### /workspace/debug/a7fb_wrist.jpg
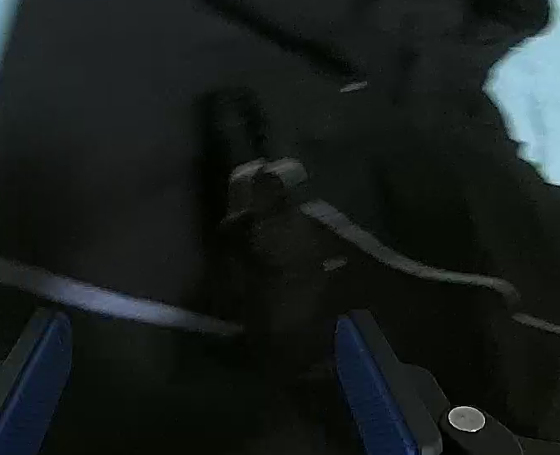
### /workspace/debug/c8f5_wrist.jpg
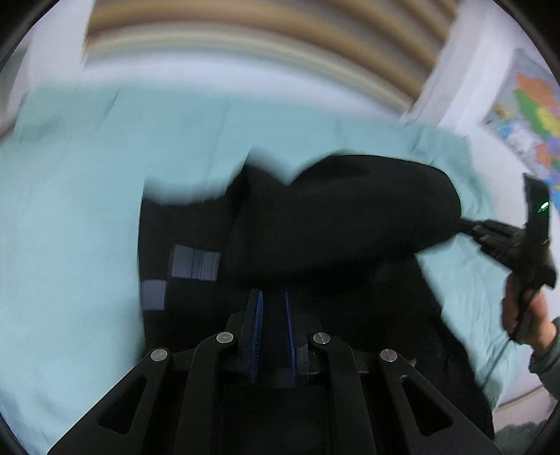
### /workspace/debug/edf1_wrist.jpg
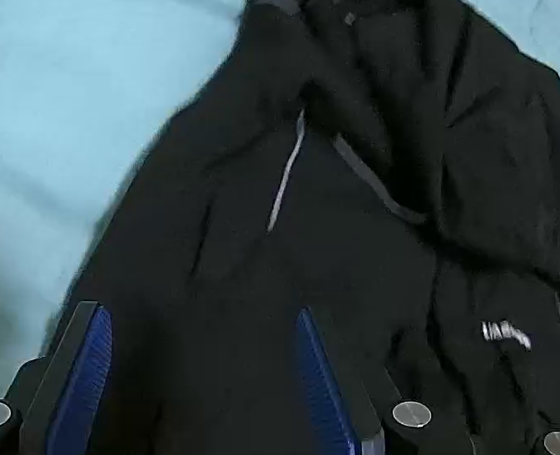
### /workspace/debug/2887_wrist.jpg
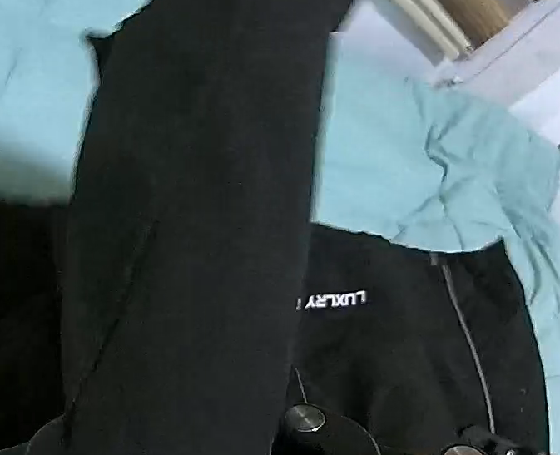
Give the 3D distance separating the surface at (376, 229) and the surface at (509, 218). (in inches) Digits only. 15.0
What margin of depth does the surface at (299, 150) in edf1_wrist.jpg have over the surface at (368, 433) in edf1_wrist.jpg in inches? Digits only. 10.9
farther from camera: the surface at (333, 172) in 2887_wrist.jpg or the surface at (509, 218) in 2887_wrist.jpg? surface at (509, 218) in 2887_wrist.jpg
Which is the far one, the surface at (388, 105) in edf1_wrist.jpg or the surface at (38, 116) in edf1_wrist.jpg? surface at (388, 105) in edf1_wrist.jpg
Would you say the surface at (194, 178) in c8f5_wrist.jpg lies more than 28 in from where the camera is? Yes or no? no
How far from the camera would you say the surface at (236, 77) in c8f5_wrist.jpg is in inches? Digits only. 23.2
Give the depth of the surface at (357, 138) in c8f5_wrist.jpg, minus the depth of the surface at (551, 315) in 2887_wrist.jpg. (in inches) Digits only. -10.3
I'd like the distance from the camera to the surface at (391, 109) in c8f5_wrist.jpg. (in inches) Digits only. 33.0
